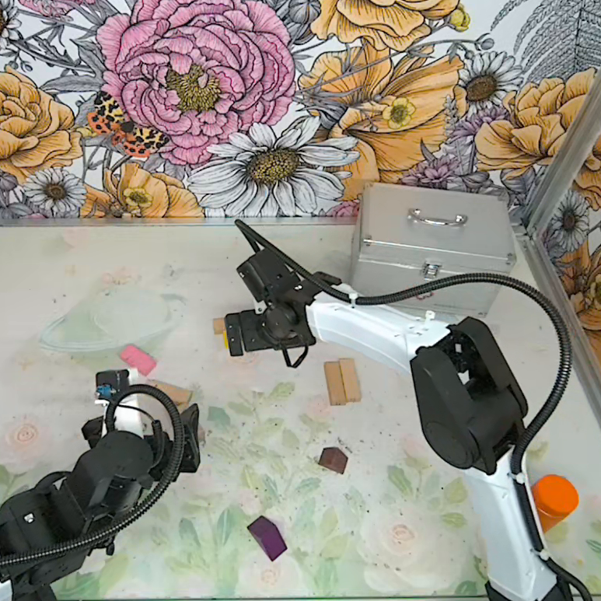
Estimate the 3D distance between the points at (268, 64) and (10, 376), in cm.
69.1
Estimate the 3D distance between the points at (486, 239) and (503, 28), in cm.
34.4
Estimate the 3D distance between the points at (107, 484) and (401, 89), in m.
0.828
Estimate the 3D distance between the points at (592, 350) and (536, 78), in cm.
50.6
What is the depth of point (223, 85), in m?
1.036
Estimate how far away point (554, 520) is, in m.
0.777
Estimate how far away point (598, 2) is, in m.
0.931
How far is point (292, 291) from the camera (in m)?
0.755
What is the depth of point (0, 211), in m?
1.269
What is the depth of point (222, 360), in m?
1.027
